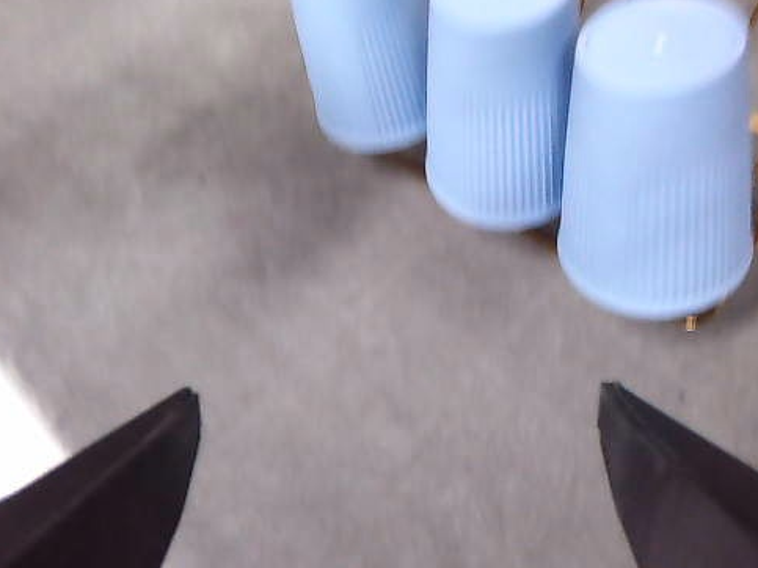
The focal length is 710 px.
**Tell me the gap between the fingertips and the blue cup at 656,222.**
17.3 cm

